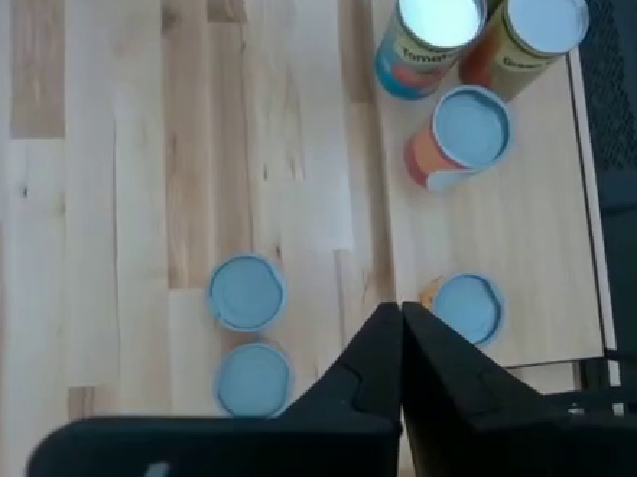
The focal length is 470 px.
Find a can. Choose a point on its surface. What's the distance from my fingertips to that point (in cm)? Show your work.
Where the fingertips would meet: pixel (399, 326), depth: about 10.9 cm
Can: pixel (439, 12), depth: about 34.8 cm
Forward = object depth - fingertip depth = 34.8 - 10.9 = 23.9 cm
Right of the fingertips: about 5.3 cm
Down from the fingertips: about -19.2 cm
Straight-line distance = sqrt(forward^2 + right^2 + down^2) = sqrt(23.9^2 + 5.3^2 + (-19.2)^2) = 31.1 cm
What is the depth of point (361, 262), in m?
0.459
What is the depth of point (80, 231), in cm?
42.1
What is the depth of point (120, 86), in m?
0.441
